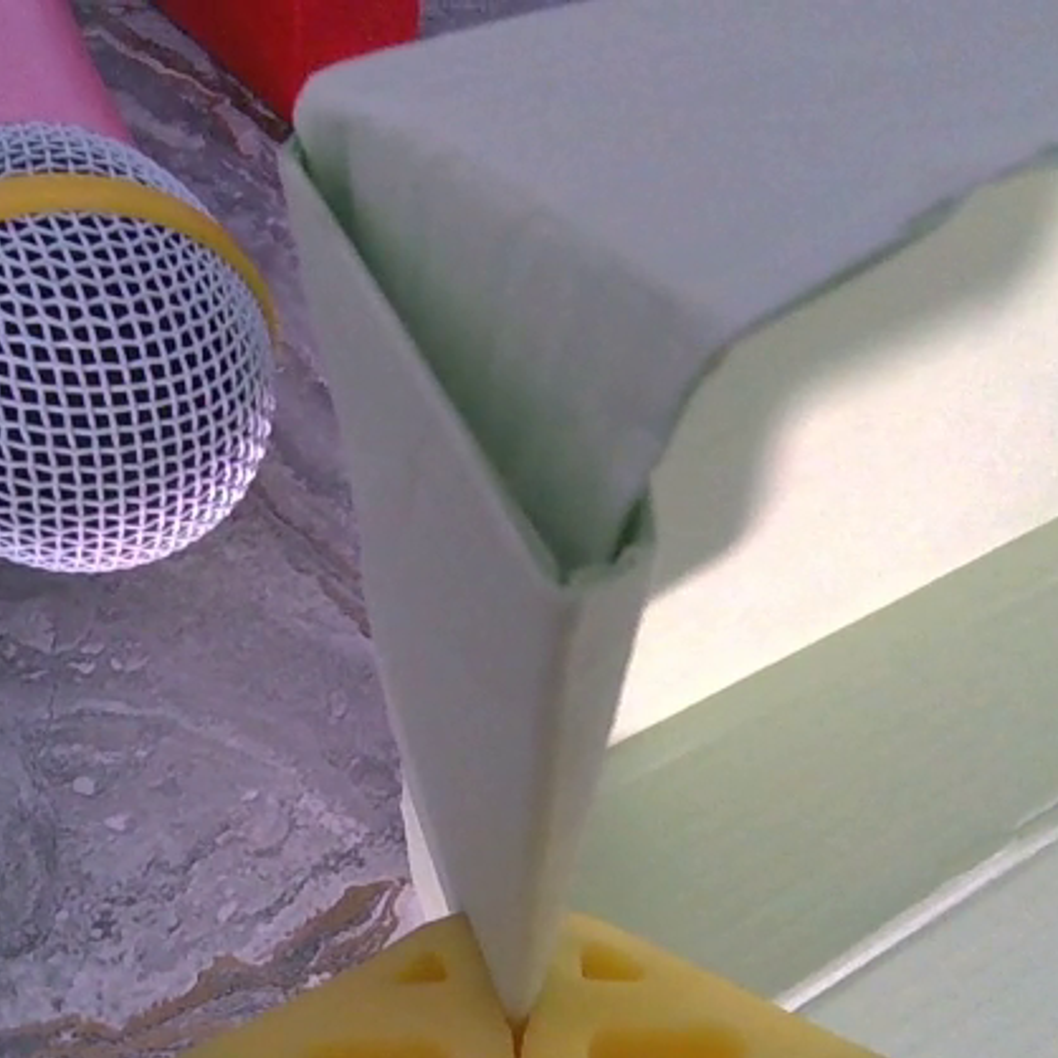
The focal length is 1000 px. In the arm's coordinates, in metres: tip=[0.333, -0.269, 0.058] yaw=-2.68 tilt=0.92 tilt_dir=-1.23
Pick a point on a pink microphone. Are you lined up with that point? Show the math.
Pink microphone: at (59, 353)
Going straight down, the gripper lands at: (512, 982)
Gap right in the picture ≈ -0.052 m
Gap up in the picture ≈ 0.063 m
Picture right, in the arm's axes = (cos(yaw), sin(yaw)) = (cos(-2.68), sin(-2.68)) = (-0.895, -0.445)
Picture up, in the arm's axes = (-sin(yaw), cos(yaw)) = (0.445, -0.895)
Move = gap right × picture right + gap up × picture up = -0.052 × (-0.895, -0.445) + 0.063 × (0.445, -0.895) = (0.075, -0.033) m
Target = tip + move = (0.333, -0.269) + (0.075, -0.033) = (0.408, -0.302) m
Distance to move = √(0.075² + (-0.033)²) = 0.082 m
Lined up (within 0.02 m)? 0.082 ≥ 0.02, so no
